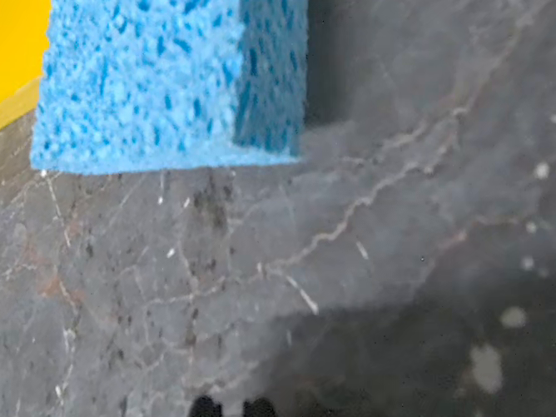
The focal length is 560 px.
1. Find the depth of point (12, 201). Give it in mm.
207 millimeters
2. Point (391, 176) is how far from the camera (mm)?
95 millimeters
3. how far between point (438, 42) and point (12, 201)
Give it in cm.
17.4 centimeters
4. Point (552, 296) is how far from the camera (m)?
0.078 meters
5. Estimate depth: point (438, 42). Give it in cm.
9.1 centimeters
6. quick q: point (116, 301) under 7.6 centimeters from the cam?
No
